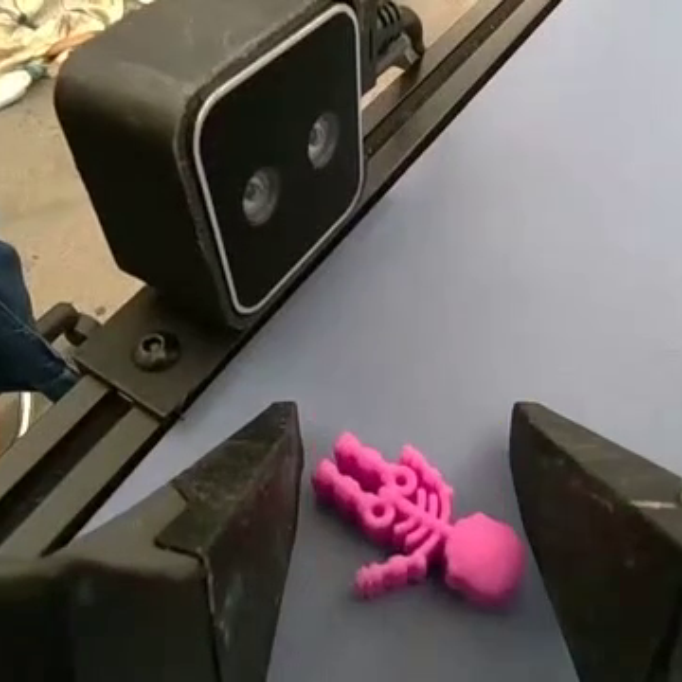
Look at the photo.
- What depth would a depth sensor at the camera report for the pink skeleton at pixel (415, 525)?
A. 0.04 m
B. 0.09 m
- B. 0.09 m
